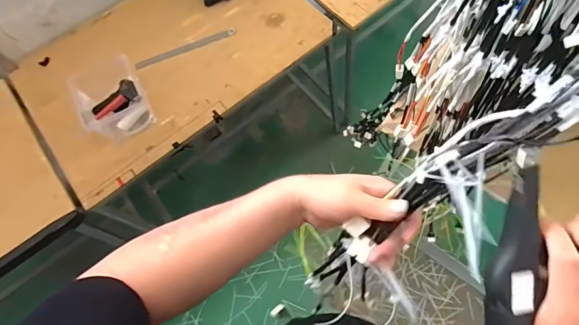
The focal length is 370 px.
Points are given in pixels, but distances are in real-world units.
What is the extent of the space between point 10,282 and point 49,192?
267mm

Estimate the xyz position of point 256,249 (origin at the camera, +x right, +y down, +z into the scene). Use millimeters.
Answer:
(-36, 99, 439)

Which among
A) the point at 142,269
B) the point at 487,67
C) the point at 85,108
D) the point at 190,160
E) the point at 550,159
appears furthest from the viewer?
the point at 190,160

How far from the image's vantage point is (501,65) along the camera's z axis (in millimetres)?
505

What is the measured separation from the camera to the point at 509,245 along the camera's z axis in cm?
30.7

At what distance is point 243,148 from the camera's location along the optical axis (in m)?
1.806

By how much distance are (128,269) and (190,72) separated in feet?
2.689

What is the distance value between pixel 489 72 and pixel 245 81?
703mm

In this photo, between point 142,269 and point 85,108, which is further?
point 85,108

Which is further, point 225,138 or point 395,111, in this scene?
point 225,138

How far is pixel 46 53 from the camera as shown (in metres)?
1.192

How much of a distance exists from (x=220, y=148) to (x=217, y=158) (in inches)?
2.15

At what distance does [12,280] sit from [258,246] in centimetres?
86.6

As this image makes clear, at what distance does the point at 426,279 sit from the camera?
1.429 metres

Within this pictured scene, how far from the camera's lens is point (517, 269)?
1.005 ft

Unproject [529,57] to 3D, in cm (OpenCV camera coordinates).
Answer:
(33.7, -14.7, 47.0)

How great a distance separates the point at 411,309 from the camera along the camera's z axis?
139.3 centimetres

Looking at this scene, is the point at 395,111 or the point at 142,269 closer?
the point at 142,269

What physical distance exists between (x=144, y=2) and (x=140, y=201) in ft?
2.582

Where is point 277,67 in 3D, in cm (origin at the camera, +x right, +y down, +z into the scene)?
(-3.1, -28.3, 107.9)

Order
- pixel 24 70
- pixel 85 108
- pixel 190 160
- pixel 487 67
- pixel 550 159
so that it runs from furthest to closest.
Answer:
pixel 190 160 → pixel 24 70 → pixel 85 108 → pixel 550 159 → pixel 487 67

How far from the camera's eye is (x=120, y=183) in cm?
101.1

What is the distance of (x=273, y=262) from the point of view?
1526 millimetres
